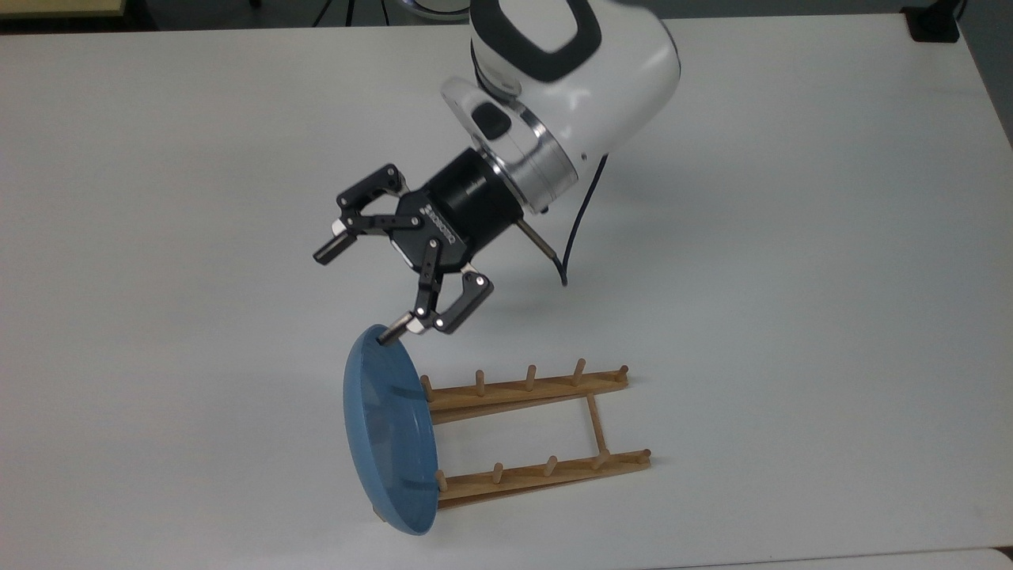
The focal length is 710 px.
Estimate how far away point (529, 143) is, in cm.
55.4
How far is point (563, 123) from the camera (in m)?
0.560
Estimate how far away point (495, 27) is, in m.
0.563
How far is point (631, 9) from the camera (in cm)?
57.6
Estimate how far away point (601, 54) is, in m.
0.564
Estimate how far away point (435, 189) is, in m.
0.570
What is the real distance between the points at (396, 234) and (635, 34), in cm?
25.3
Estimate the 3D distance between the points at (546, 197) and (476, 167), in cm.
6.3
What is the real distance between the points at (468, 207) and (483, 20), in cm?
15.2
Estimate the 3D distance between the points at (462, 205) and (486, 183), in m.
0.026
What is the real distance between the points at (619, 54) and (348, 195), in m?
0.251
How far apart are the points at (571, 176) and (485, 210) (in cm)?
7.9
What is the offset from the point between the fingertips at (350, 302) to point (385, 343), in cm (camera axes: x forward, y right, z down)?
-1.7, 3.2, 3.4
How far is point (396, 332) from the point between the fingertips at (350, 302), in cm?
5.2
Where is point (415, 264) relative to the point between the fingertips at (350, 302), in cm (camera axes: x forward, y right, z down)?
-1.1, 5.6, -3.2
